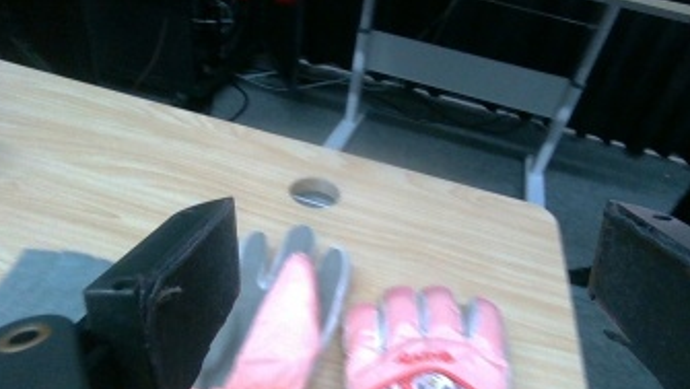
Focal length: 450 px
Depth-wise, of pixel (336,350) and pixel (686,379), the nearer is pixel (686,379).
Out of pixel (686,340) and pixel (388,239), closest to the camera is pixel (686,340).
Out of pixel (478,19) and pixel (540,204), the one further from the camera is pixel (478,19).
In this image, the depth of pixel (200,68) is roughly 66.6 inches.
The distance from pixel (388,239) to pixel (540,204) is 49.4 inches.
